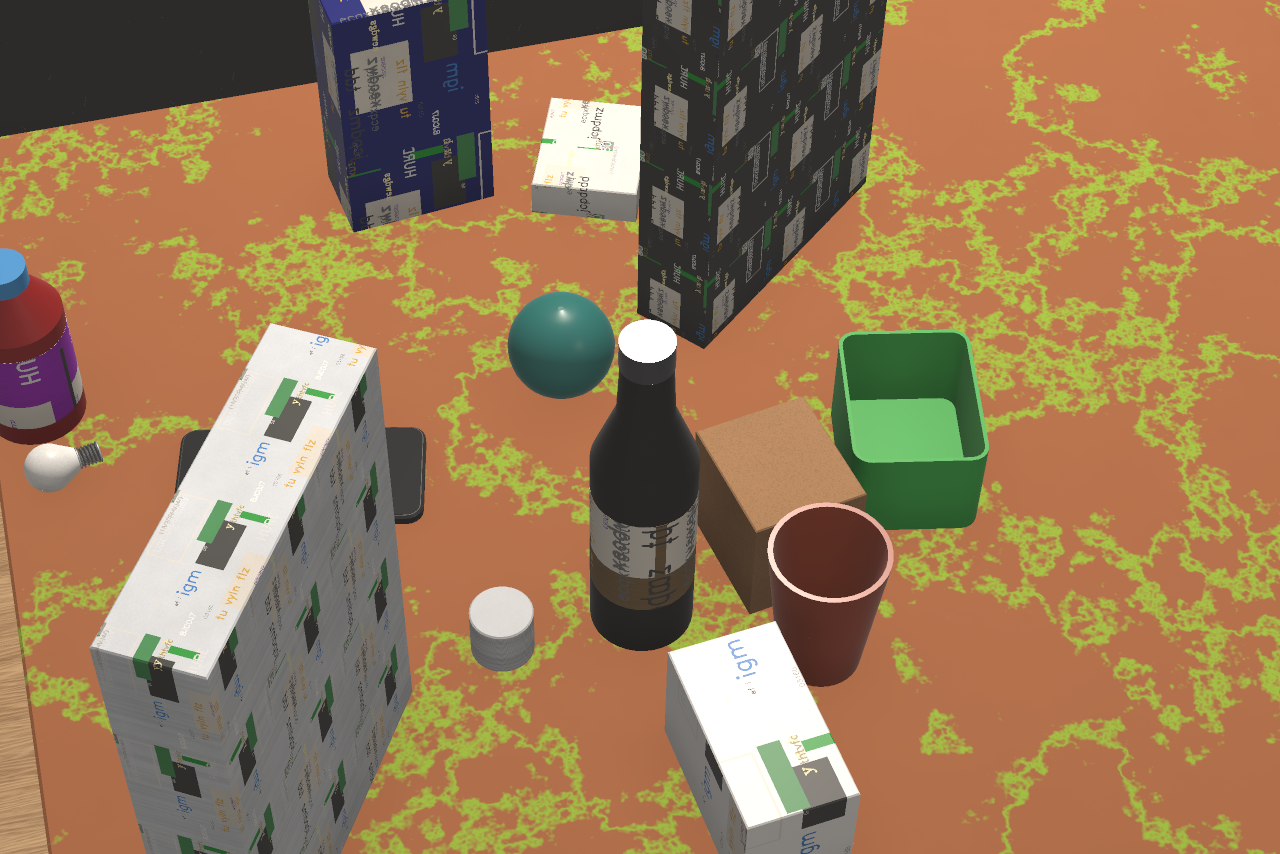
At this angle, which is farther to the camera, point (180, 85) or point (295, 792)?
point (180, 85)

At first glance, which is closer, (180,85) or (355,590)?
(355,590)

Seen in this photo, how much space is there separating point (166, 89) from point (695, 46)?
0.567m

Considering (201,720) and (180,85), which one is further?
(180,85)

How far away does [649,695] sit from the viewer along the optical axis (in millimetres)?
1361

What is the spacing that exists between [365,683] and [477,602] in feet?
0.389

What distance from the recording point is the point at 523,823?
1.305 m

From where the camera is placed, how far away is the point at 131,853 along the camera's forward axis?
1290 millimetres

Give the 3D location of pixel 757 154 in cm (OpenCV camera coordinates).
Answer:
(7.1, -16.6, 145.8)

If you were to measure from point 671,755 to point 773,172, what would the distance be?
1.251 feet

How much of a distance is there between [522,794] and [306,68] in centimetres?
69.5

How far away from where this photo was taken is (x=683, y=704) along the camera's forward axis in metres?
1.282

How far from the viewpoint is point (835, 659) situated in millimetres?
1341

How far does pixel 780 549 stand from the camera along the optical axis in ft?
4.368

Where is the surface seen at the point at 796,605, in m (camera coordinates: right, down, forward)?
(0.085, 0.097, 1.302)

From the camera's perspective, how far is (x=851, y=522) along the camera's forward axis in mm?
1334

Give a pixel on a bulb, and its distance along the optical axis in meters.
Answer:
(58, 464), 1.432 meters

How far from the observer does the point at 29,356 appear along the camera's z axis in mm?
1418
